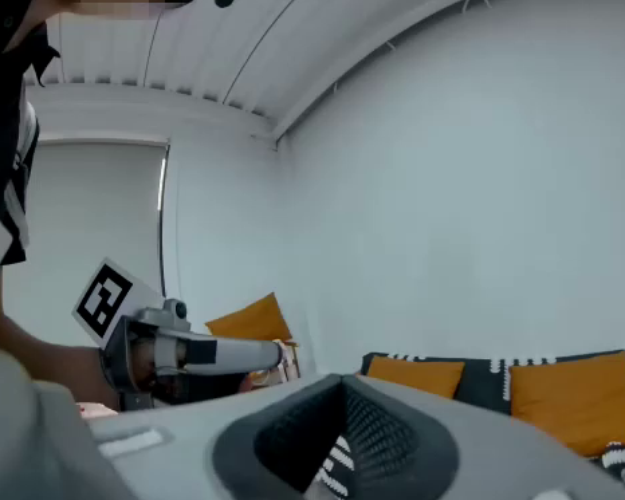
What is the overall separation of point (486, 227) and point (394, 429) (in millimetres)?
1142

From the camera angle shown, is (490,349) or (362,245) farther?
(362,245)

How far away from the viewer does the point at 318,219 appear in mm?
1729

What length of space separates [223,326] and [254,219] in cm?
96.6

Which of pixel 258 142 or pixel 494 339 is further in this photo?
pixel 258 142

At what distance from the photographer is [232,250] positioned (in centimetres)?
166.3

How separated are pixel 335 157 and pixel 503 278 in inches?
57.72

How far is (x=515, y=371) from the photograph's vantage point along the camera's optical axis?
1.718 feet

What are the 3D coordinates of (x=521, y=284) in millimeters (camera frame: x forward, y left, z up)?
(648, -970, -137)

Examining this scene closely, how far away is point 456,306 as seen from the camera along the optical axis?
881 millimetres

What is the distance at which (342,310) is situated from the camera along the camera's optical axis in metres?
1.470

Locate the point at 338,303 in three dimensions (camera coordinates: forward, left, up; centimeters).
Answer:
(150.6, -19.6, -41.2)

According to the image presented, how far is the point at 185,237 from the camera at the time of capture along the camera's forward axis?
4.815 feet

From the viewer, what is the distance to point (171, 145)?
1.512m

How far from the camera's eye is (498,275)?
29.14 inches

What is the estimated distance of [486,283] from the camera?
0.781 meters

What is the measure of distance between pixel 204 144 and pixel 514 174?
2.271m

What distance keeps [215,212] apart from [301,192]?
2.575 ft

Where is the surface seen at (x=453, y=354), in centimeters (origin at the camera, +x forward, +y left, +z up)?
(85.0, -76.5, -56.4)

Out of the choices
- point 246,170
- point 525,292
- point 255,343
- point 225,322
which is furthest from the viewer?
point 246,170

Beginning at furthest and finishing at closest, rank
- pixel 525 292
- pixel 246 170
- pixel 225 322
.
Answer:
pixel 246 170
pixel 225 322
pixel 525 292

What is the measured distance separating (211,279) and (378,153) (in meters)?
1.539
